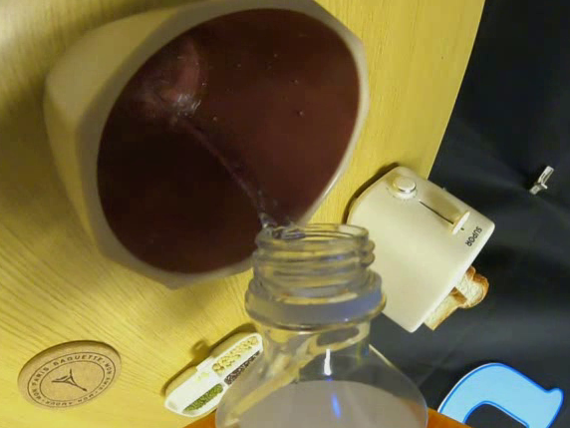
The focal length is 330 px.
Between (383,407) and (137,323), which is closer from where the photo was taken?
(383,407)

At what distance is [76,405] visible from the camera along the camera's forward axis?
0.736ft

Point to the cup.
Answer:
[211,135]

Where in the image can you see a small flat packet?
(211,376)

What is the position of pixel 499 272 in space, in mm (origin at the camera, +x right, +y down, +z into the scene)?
(558, 157, 707)

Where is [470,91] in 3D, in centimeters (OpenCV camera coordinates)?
(57.7, -49.4, 87.9)

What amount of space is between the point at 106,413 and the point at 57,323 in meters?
0.200

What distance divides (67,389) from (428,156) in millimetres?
640

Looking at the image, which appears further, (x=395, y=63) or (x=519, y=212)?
(x=519, y=212)

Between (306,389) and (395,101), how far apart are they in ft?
1.166

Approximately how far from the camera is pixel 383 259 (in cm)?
37.6

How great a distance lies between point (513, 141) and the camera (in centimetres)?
84.8

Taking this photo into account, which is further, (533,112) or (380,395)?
(533,112)

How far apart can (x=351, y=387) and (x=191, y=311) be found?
26.0 centimetres

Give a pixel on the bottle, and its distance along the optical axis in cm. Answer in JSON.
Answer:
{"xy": [321, 413], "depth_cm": 7.2}

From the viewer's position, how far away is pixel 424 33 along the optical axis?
0.283 metres

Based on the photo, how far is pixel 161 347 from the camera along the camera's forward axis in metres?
0.297

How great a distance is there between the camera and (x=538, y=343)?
551mm

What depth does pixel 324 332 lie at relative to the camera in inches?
2.99

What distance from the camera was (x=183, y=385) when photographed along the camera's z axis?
1.086 ft

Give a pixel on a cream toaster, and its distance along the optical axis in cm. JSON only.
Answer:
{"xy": [424, 244], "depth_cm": 33.2}

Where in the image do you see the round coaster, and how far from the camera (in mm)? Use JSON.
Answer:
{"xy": [70, 374], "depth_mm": 204}
